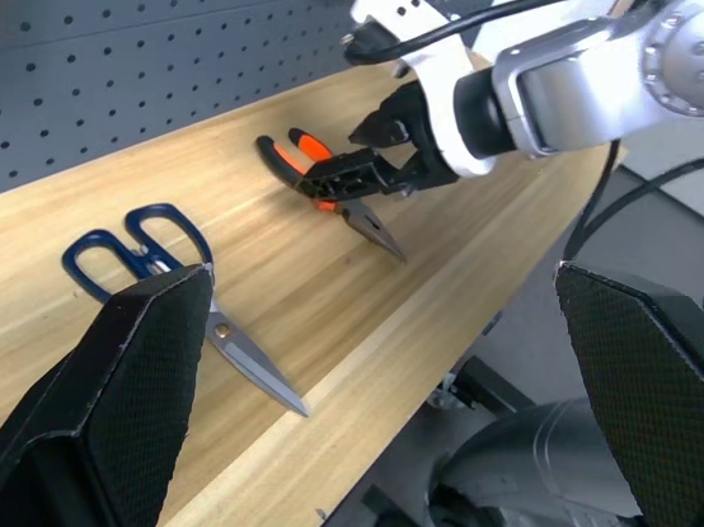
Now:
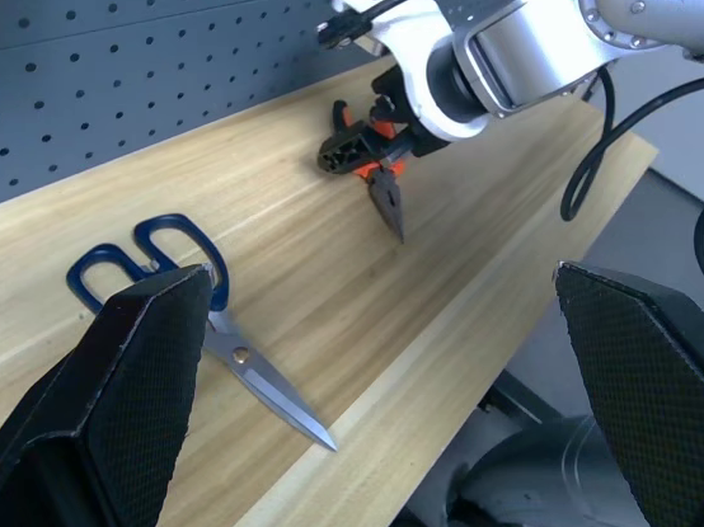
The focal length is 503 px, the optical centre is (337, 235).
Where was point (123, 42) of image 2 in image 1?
[116, 45]
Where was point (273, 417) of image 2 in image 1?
[252, 386]
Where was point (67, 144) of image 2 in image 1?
[64, 139]
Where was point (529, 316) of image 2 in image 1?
[494, 300]
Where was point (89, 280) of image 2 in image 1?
[83, 262]
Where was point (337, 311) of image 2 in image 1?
[313, 294]
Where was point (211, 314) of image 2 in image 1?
hidden
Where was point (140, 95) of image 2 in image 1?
[131, 95]
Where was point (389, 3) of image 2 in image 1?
moved
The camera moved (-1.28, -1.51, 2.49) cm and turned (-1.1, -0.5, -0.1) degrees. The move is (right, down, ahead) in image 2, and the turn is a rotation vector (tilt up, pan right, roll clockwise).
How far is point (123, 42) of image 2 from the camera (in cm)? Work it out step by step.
In image 1: (116, 45)
Lens distortion: small
Without the rotation = (116, 45) rotated by (1.1, 0.5, 0.1) degrees = (120, 34)
Disparity in y = 34 - 42 = -8 px, too small to triangulate
Depth by eye ≈ 30.9 cm
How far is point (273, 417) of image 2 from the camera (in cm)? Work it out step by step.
In image 1: (252, 386)
Lens distortion: small
Without the rotation = (252, 386) rotated by (1.1, 0.5, 0.1) degrees = (257, 375)
Disparity in y = 375 - 417 = -42 px
Pixels from centre = 375 - 235 = 140 px
Depth = (focal length · move down - pixels from centre · move ahead) / disparity = (503 · (-1.51) - 140 · 2.49) / (-42) = (-759.53 - 348.6) / (-42) = -1108.13 / (-42) = 26.4 cm
